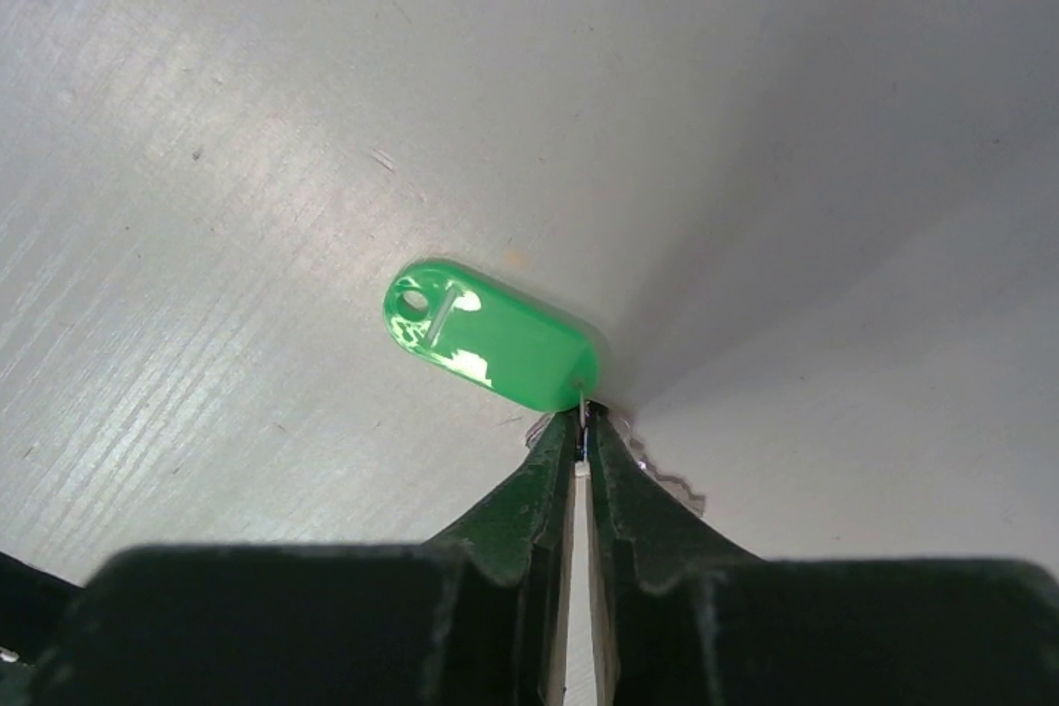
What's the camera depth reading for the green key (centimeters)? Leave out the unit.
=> 13.6
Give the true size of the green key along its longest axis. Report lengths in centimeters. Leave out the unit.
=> 5.0
